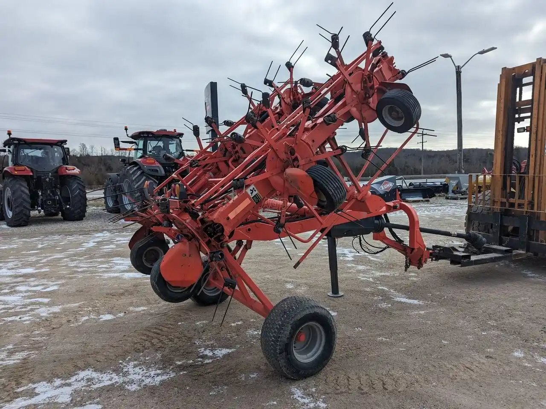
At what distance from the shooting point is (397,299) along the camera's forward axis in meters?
5.29

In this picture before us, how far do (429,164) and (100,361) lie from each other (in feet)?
195

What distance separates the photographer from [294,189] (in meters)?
3.45

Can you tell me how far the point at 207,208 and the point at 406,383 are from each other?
2222 millimetres

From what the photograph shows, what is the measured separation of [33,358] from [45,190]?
1044cm

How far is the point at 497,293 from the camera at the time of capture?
18.0ft

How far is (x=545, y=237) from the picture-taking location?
6.26 metres

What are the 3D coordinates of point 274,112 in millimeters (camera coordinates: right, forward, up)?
(26, 5324, 1231)

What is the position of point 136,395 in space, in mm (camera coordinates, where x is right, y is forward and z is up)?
(-1075, 3135, -1506)

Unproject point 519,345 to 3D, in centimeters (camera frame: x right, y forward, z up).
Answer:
(241, 388, -138)

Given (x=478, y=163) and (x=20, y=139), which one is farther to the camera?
(x=478, y=163)

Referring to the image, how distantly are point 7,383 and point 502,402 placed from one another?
3.93m

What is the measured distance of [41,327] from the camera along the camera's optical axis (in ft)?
14.5

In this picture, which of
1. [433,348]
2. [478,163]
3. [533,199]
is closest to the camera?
[433,348]

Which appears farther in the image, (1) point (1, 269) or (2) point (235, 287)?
(1) point (1, 269)

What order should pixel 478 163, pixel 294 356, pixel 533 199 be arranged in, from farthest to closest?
1. pixel 478 163
2. pixel 533 199
3. pixel 294 356

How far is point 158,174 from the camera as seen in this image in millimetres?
10328

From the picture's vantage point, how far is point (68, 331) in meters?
4.34

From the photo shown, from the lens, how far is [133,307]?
5062 millimetres

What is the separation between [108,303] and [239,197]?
2945mm

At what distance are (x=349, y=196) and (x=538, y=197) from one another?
392 cm

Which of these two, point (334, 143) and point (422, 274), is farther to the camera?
point (422, 274)

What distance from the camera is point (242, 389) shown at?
3209mm
